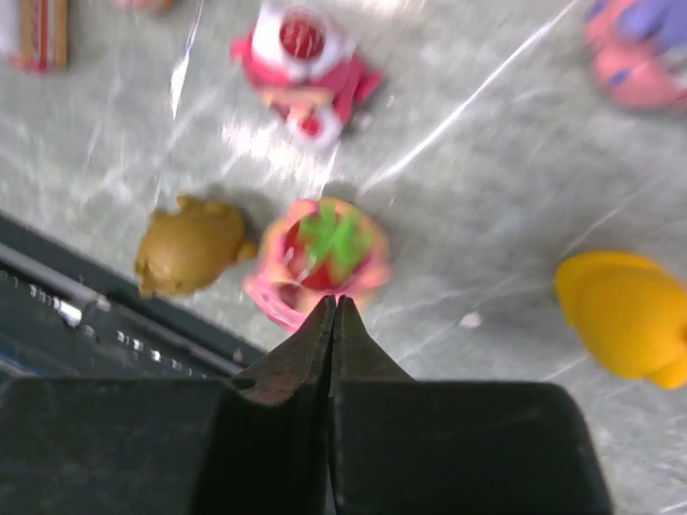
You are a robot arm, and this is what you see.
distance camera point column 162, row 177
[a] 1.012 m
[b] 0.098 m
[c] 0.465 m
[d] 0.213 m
d
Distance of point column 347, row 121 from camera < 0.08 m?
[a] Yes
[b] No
b
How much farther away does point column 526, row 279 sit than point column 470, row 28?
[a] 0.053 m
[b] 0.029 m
b
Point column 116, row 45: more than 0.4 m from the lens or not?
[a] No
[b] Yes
a
